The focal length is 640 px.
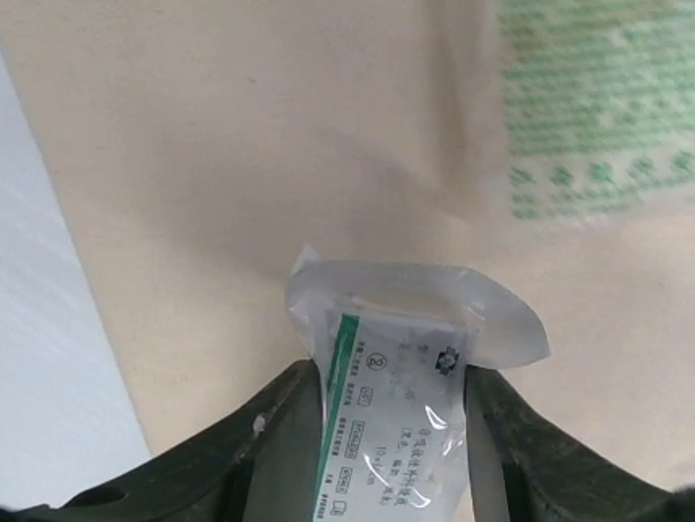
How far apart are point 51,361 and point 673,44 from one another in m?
0.17

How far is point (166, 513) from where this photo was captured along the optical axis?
0.209 ft

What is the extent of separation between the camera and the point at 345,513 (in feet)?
0.53

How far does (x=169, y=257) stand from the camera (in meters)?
0.17

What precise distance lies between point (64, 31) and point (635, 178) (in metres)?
0.12

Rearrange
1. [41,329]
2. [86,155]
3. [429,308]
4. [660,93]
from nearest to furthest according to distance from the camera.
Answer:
[660,93] < [429,308] < [86,155] < [41,329]

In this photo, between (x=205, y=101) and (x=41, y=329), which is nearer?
(x=205, y=101)

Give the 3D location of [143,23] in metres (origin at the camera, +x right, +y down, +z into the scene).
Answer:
(-0.042, -0.049, 0.141)

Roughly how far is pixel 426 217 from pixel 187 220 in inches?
2.28

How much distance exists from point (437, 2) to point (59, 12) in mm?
79

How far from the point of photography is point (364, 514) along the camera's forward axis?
164 mm

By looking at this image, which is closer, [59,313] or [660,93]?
[660,93]

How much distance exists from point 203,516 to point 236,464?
22 mm

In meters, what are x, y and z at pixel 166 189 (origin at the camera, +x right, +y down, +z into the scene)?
(-0.042, -0.017, 0.157)

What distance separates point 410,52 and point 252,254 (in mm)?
62

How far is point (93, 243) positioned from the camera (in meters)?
0.17

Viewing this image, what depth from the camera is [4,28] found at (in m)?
0.14

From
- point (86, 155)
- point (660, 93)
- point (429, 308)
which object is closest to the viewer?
point (660, 93)

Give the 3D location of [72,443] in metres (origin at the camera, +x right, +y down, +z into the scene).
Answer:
(-0.082, 0.054, 0.195)

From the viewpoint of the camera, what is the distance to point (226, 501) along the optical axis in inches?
2.78

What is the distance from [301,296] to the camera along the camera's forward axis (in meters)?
0.14

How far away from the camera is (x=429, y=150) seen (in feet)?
0.48
